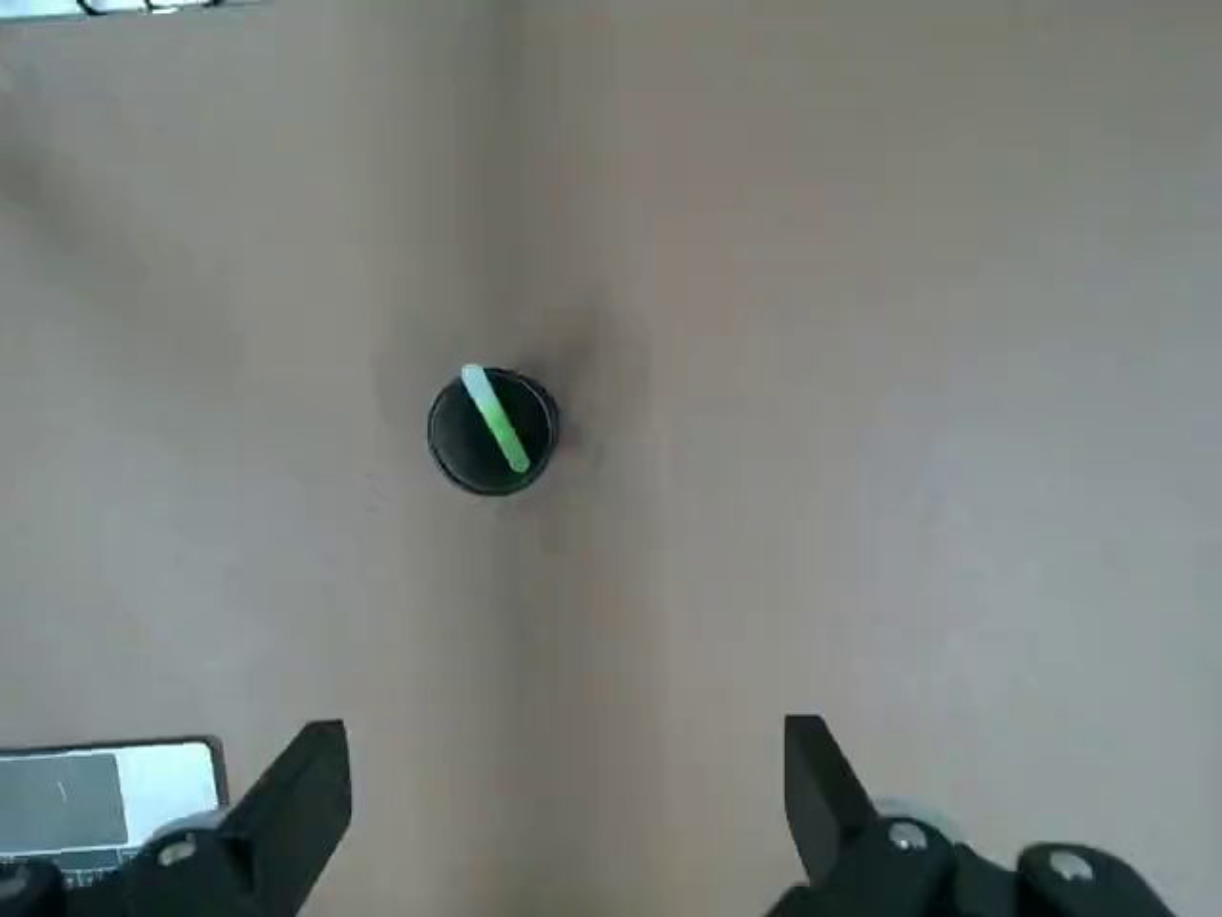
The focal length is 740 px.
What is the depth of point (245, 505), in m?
0.626
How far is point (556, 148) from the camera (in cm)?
58.8
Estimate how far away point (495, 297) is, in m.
0.602
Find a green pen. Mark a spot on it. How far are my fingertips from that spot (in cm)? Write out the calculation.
Where the fingertips would meet: at (573, 721), depth ≈ 15.6 cm
Green pen: at (478, 383), depth ≈ 48.8 cm
Ahead = object depth - fingertip depth = 48.8 - 15.6 = 33.2 cm
Right of the fingertips ≈ -8.1 cm
Down from the fingertips ≈ -10.7 cm
Total distance = sqrt(ahead^2 + right^2 + down^2) = sqrt(33.2^2 + (-8.1)^2 + (-10.7)^2) = 35.8 cm
